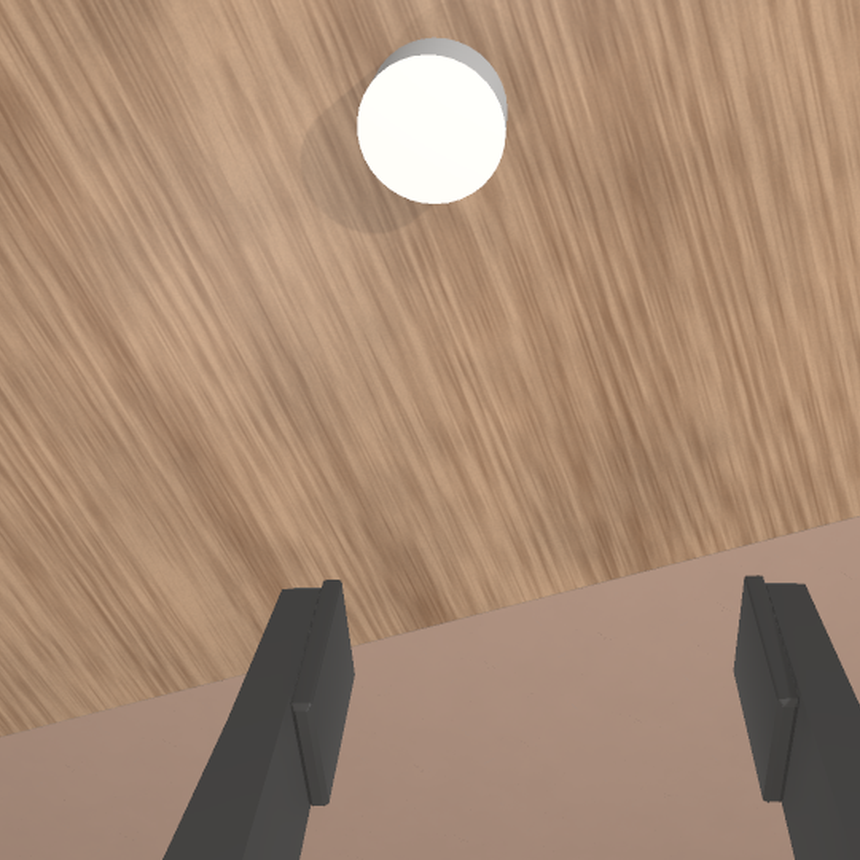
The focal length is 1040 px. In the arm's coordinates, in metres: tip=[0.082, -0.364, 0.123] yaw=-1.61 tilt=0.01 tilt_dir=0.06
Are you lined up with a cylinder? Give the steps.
Cylinder: at (433, 121)
Where the gripper would land: (537, 91)
Error right in the image ≈ -0.027 m
Error up in the image ≈ -0.003 m
Image right, in the arm's axes = (cos(yaw), sin(yaw)) = (cos(-1.61), sin(-1.61)) = (-0.039, -0.999)
Image up, in the arm's axes = (-sin(yaw), cos(yaw)) = (0.999, -0.039)
Move = error right × image right + error up × image up = -0.027 × (-0.039, -0.999) + (-0.003) × (0.999, -0.039) = (-0.002, 0.027) m
Target = tip + move = (0.082, -0.364) + (-0.002, 0.027) = (0.080, -0.337) m
Length of the move = √((-0.002)² + 0.027²) = 0.027 m
Lined up (within 0.02 m)? 0.027 ≥ 0.02, so no
